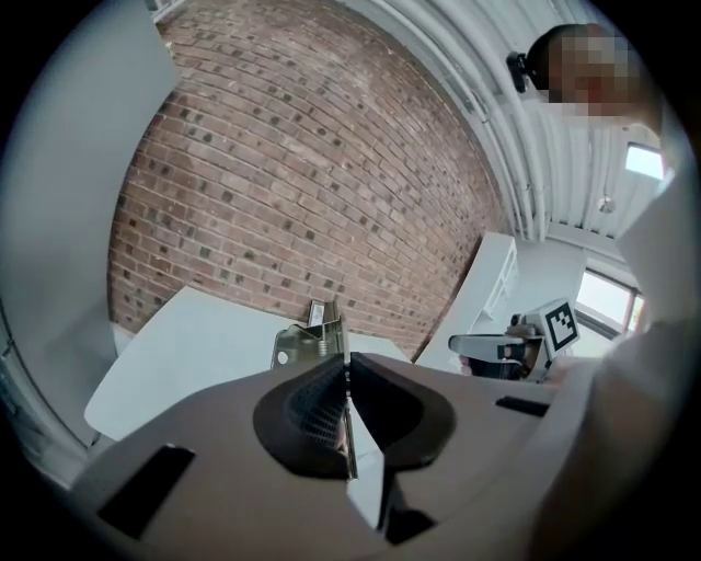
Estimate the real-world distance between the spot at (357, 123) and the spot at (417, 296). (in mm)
around 1103 mm
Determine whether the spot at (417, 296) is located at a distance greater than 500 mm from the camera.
yes
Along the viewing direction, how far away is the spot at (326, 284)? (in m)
around 0.797 m
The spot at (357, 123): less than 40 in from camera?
yes
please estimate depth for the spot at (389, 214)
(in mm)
around 814 mm
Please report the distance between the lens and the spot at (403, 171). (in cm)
around 76.2 cm
